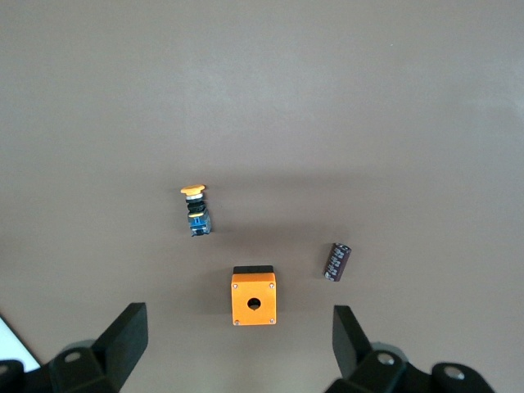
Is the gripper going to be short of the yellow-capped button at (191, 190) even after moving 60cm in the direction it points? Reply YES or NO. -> NO
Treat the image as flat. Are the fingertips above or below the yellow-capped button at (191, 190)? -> below
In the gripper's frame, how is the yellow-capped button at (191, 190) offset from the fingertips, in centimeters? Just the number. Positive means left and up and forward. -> [10.1, 3.1, 35.1]
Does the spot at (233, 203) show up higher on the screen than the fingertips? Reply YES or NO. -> YES
